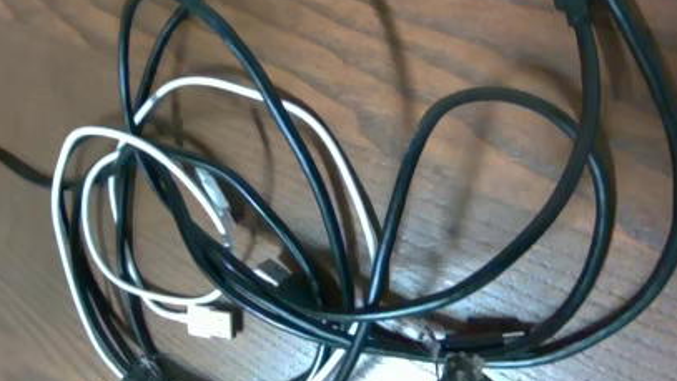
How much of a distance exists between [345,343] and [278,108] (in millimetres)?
93

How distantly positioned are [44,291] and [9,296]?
38 mm

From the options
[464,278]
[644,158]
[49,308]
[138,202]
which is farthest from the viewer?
[49,308]

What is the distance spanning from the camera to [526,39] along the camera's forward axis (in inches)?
7.24

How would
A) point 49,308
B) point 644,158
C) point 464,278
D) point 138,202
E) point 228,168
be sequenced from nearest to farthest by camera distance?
point 644,158 → point 464,278 → point 228,168 → point 138,202 → point 49,308

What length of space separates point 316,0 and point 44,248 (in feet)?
0.695

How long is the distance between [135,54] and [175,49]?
27 millimetres

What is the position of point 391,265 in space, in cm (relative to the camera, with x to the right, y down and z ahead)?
(1.9, 2.8, 20.3)

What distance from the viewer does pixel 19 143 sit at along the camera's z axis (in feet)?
1.018

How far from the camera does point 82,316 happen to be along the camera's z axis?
27.1 centimetres

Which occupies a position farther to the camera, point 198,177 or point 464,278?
point 198,177

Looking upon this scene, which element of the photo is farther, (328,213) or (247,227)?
(247,227)

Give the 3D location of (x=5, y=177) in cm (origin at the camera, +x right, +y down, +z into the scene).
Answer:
(-20.6, -0.9, 31.6)

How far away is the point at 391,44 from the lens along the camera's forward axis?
205 mm

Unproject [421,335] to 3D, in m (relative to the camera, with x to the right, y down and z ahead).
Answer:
(0.030, 0.053, 0.198)

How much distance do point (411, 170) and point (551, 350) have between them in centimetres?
7.5

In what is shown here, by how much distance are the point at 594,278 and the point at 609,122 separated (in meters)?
0.048

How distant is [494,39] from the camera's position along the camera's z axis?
0.618 feet

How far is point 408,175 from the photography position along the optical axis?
0.199 m

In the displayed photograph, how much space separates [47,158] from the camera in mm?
298

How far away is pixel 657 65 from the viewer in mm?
166

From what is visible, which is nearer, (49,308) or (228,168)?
(228,168)

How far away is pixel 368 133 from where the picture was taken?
0.208m
